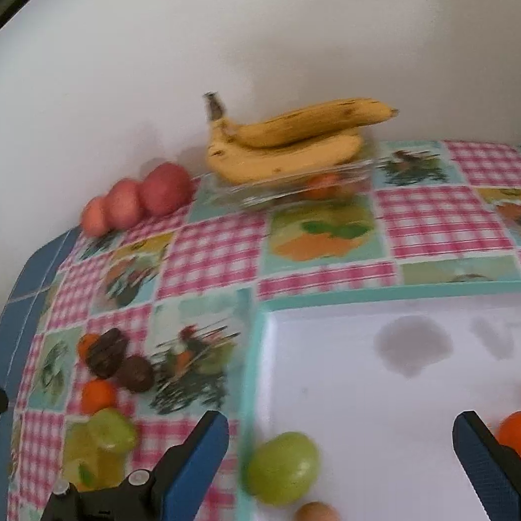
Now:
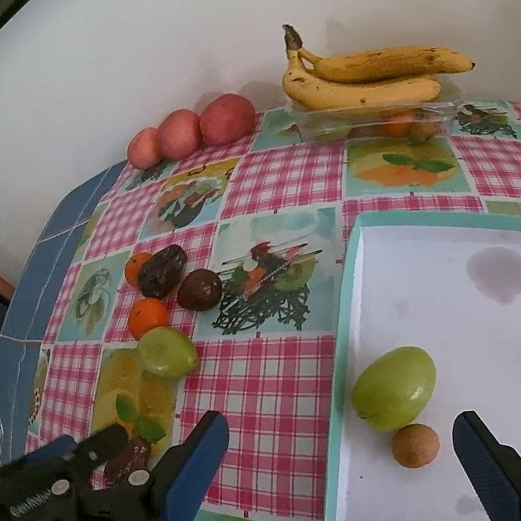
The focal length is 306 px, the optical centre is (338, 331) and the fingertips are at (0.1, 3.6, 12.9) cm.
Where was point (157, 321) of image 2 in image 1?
[105, 401]
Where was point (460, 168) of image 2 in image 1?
[377, 230]
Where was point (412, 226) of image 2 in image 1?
[317, 308]
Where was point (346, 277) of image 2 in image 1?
[248, 368]
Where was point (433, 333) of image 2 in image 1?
[333, 414]
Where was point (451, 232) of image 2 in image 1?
[357, 308]
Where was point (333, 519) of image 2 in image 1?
out of view
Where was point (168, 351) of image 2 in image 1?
[113, 432]
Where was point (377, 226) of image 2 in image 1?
[283, 310]
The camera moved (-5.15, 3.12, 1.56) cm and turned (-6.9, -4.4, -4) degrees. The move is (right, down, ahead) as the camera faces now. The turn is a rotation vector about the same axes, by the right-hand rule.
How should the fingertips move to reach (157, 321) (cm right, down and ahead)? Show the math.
In image 1: (105, 401)
Lens distortion: too large to triangulate
Depth ≈ 21.7 cm
Right of the camera ≈ -14.7 cm
Down from the camera ≈ -0.8 cm
Offset = (right, down, depth) − fingertips = (-14.7, -0.8, 21.7) − (0.1, 3.6, 12.9) = (-14.8, -4.4, 8.8) cm
If I closed now, would that point be between the fingertips? no
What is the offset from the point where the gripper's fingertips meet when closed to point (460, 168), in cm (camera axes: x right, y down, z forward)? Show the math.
In image 1: (377, 230)
Lens distortion: too large to triangulate
Depth ≈ 25.1 cm
Right of the camera ≈ 11.8 cm
Down from the camera ≈ -15.9 cm
Offset = (right, down, depth) − fingertips = (11.8, -15.9, 25.1) − (0.1, 3.6, 12.9) = (11.7, -19.5, 12.2) cm
If I closed now, would that point be between the fingertips? no
